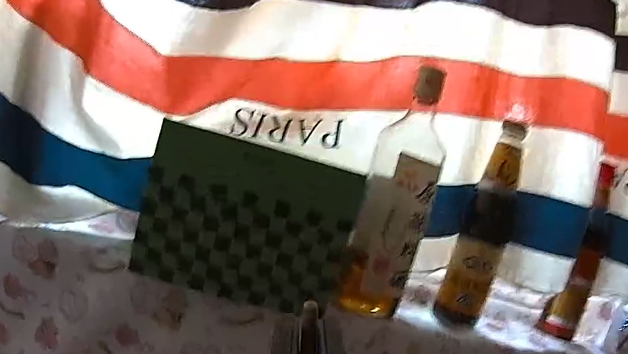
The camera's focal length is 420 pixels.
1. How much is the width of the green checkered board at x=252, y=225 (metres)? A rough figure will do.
Approx. 0.17 m.
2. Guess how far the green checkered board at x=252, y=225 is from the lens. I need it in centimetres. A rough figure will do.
Approx. 34 cm.
